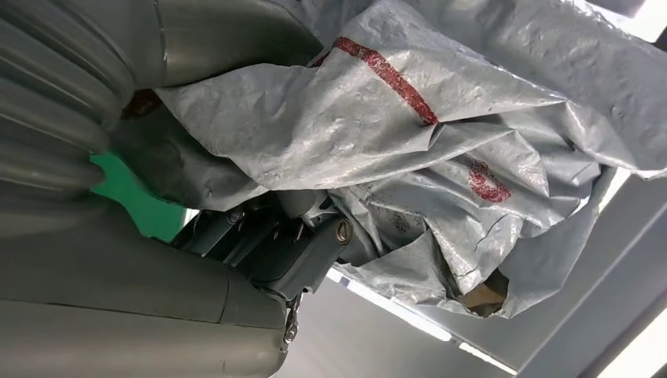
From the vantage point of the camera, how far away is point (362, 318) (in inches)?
126.12

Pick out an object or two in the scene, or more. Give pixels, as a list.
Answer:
- package (440,133)

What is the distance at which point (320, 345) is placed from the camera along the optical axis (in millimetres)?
3225
